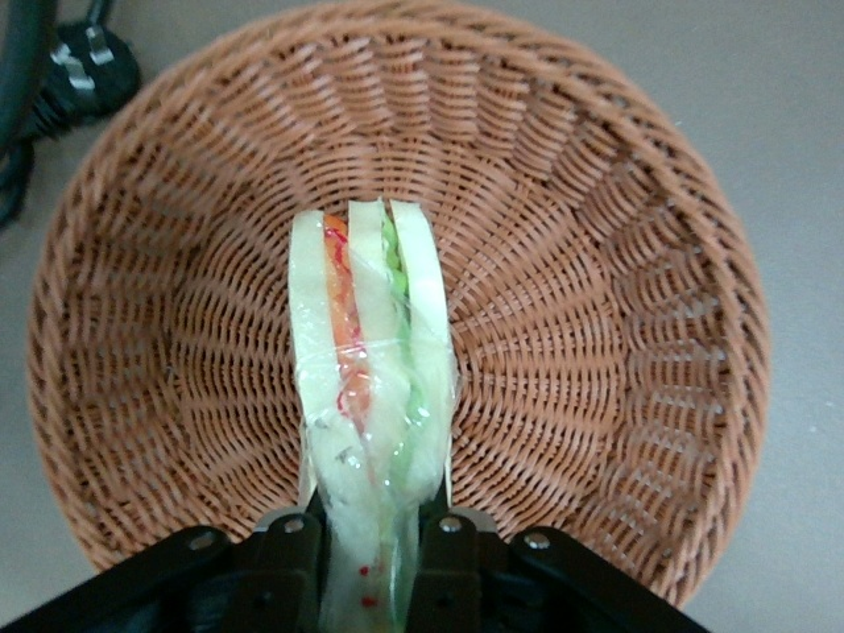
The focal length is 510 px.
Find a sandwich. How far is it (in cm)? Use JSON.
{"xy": [376, 384], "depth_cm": 14.9}
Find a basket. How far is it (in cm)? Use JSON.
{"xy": [607, 302], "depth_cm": 23.0}
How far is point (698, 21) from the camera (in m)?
0.228
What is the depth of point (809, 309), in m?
0.240
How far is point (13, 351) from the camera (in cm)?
26.8
